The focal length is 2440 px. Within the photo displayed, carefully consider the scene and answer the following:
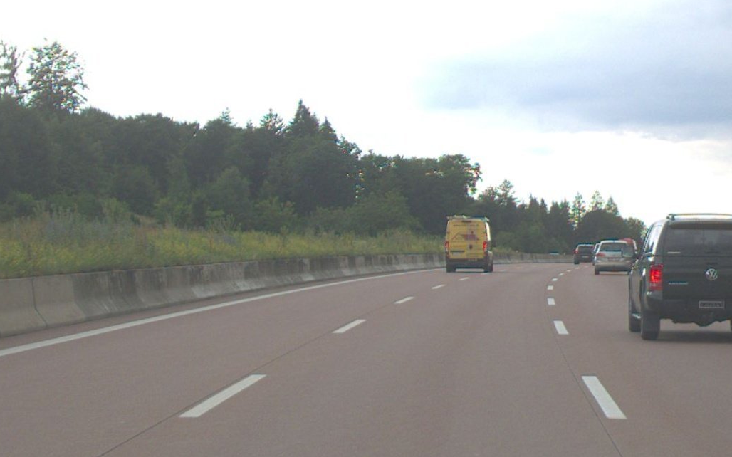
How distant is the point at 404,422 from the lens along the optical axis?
1939cm

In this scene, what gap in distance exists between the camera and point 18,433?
59.1ft

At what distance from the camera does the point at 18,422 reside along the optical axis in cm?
1887

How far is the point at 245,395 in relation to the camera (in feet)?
73.0

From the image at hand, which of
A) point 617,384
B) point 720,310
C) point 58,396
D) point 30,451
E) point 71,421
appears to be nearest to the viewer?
point 30,451

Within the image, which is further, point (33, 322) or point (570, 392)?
point (33, 322)

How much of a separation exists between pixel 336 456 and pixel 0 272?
19555 millimetres

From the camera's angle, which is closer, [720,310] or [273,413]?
[273,413]

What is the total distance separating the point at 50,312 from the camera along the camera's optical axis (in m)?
37.4

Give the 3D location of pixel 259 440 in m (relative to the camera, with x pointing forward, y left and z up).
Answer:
(17.60, 0.77, -1.52)

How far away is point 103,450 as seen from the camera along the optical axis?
54.8ft

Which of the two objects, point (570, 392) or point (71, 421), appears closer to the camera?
point (71, 421)

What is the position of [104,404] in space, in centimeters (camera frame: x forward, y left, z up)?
(2111, 225, -151)

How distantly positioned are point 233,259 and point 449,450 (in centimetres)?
4348

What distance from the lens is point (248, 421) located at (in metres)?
19.3

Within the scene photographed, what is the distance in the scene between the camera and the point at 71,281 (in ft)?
131

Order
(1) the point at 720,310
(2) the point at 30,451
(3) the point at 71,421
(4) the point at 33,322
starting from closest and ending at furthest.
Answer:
(2) the point at 30,451
(3) the point at 71,421
(1) the point at 720,310
(4) the point at 33,322

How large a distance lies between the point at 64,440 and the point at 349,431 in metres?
2.26

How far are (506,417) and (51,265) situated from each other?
66.6 ft

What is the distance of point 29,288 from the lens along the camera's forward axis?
36.7m

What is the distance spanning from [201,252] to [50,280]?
17061mm

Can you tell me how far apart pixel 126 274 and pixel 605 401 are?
24.3 meters

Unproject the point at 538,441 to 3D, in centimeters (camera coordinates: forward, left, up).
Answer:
(1770, -126, -154)
